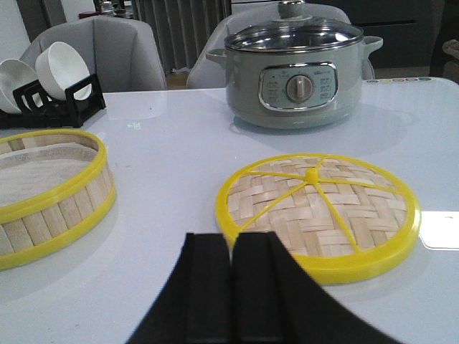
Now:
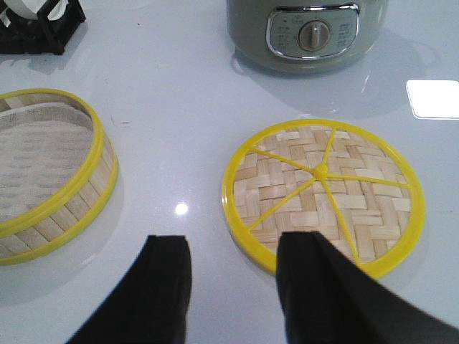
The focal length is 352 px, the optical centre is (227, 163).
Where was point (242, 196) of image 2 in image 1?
[236, 204]
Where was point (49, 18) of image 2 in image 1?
[75, 96]
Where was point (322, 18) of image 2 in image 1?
[304, 73]
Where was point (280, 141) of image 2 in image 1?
[273, 165]
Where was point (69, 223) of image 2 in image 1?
[60, 229]
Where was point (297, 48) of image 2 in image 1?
[285, 100]
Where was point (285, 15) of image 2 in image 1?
[273, 71]
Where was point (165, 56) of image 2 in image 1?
[171, 126]
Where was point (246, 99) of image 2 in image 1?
[242, 148]
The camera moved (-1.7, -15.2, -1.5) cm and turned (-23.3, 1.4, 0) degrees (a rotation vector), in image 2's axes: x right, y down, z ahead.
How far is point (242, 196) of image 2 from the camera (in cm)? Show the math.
Same point in image 1: (236, 204)
Lens distortion: small
Without the rotation = (236, 204) rotated by (23.3, -1.4, 0) degrees = (227, 58)
Shift in y = 58 − 196 = -138 px
Pixels from centre = 58 − 163 = -105 px
Depth = (focal length × move down − pixels from centre × move ahead) ÷ shift = (352 × (-15.2) − (-105) × (-1.5)) ÷ (-138) = (-5350.4 − 157.5) ÷ (-138) = -5507.9 ÷ (-138) = 39.9 cm
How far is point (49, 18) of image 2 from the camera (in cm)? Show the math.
Same point in image 1: (75, 96)
Lens distortion: small
Without the rotation = (75, 96) rotated by (23.3, -1.4, 0) degrees = (35, -77)
Shift in y = -77 − 18 = -95 px
Pixels from centre = -77 − 163 = -240 px
Depth = (focal length × move down − pixels from centre × move ahead) ÷ shift = (352 × (-15.2) − (-240) × (-1.5)) ÷ (-95) = (-5350.4 − 360) ÷ (-95) = -5710.4 ÷ (-95) = 60.1 cm
